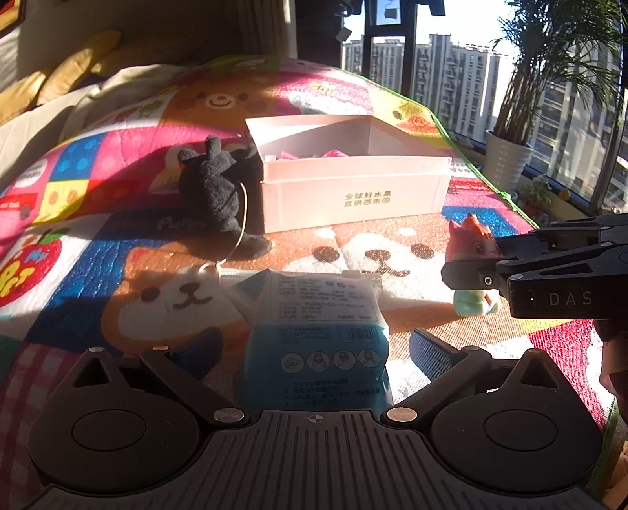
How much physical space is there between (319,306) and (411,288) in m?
0.118

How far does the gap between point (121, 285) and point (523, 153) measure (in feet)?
6.218

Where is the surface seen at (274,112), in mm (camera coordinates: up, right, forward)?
(246, -67, 445)

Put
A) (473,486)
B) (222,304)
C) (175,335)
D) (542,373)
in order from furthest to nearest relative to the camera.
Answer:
1. (222,304)
2. (175,335)
3. (542,373)
4. (473,486)

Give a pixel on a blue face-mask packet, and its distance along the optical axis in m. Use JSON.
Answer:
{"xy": [317, 333], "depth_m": 0.111}

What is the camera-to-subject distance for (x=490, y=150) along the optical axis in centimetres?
144.9

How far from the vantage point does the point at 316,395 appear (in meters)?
0.097

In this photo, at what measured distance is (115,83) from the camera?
2.088ft

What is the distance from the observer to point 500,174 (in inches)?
57.76

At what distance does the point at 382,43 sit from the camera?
7.959ft

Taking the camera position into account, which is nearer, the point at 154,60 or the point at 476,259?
the point at 476,259

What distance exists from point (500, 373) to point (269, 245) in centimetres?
19.7

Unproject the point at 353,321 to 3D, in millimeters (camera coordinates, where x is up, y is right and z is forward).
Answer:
(-25, 16, 118)

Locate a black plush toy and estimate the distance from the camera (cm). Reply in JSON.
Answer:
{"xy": [216, 188], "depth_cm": 23.0}

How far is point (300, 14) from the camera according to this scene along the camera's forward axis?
772 millimetres

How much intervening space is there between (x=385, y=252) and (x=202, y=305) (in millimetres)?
155

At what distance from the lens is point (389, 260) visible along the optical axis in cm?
24.0

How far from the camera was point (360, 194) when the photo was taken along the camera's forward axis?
0.268 meters

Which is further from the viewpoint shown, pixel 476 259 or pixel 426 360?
pixel 476 259
